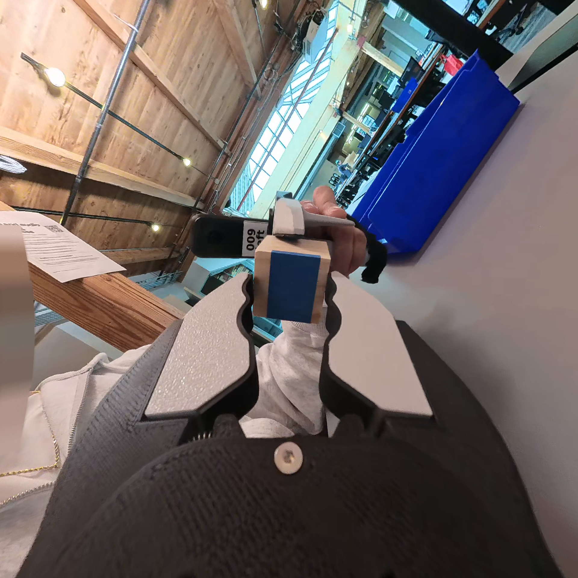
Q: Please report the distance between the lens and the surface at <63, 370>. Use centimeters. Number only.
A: 263.2
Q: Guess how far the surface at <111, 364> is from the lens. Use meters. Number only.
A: 0.370
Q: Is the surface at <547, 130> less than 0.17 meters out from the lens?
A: no
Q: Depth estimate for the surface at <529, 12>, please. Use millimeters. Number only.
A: 3161
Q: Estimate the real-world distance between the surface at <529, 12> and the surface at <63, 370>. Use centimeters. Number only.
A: 718.5
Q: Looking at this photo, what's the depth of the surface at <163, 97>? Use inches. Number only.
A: 124.2
